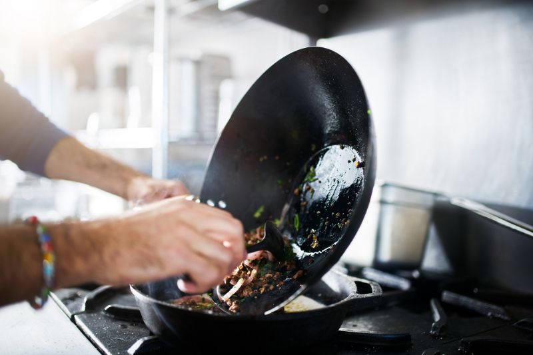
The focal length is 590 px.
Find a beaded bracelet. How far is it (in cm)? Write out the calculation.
Location: (45, 262)
Edge pixels: (38, 218), (44, 304)
Apparent size = √((44 - 38)² + (304 - 218)²) = 86 px
Real size ≈ 7.7 cm
Distance from the camera = focal length · real size / apparent size = 590 · 7.7 / 86 = 52.8 cm
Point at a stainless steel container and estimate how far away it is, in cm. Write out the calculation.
Location: (393, 228)
Edge pixels: (364, 266), (420, 190)
Apparent size = √((420 - 364)² + (266 - 190)²) = 94 px
Real size ≈ 14.4 cm
Distance from the camera = focal length · real size / apparent size = 590 · 14.4 / 94 = 90.4 cm
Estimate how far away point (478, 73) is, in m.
0.936
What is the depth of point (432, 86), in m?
1.001
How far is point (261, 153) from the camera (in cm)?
84.6
